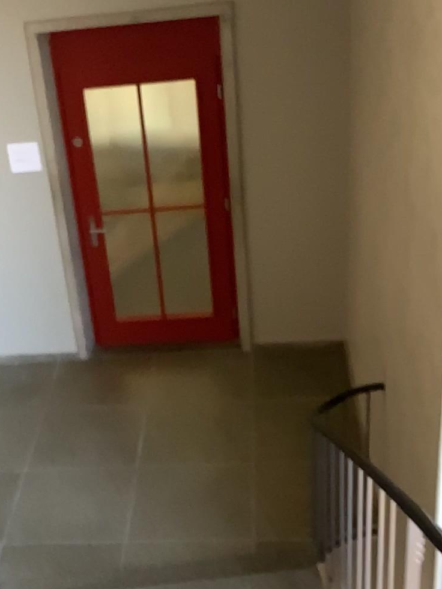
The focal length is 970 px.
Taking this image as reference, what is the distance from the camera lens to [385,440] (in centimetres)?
424

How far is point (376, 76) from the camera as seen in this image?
15.8 ft

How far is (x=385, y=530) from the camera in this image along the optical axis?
3.78 m

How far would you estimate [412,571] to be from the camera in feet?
12.5

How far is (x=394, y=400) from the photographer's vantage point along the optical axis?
3.99 metres
